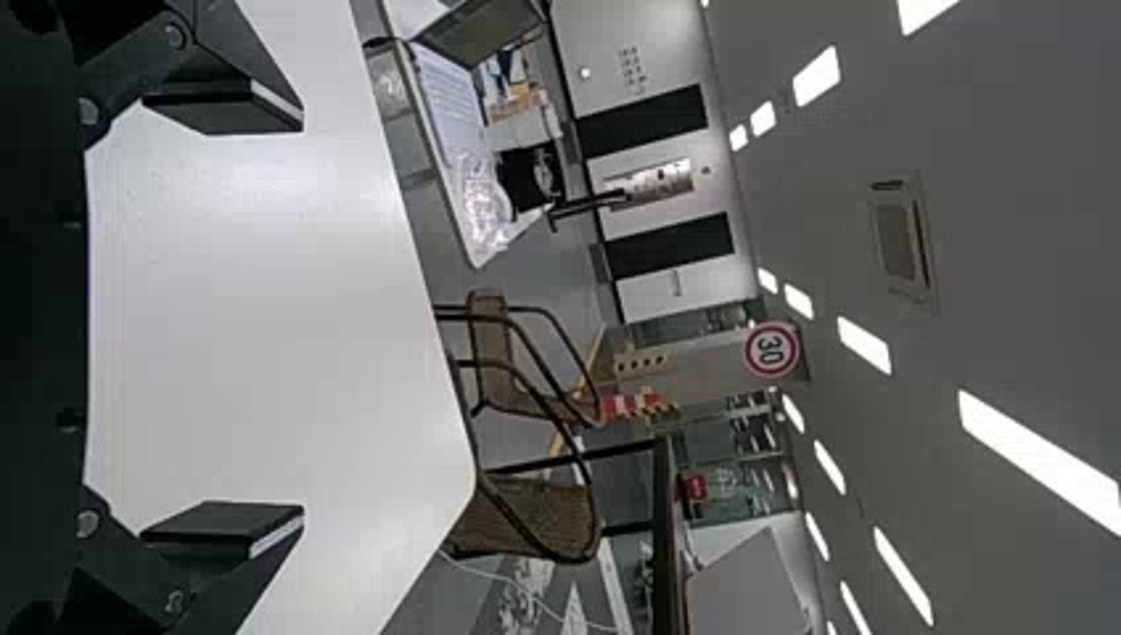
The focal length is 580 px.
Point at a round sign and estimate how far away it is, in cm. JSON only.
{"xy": [773, 350], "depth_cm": 477.4}
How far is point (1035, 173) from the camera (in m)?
2.473
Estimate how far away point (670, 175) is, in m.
10.059
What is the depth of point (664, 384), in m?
8.180
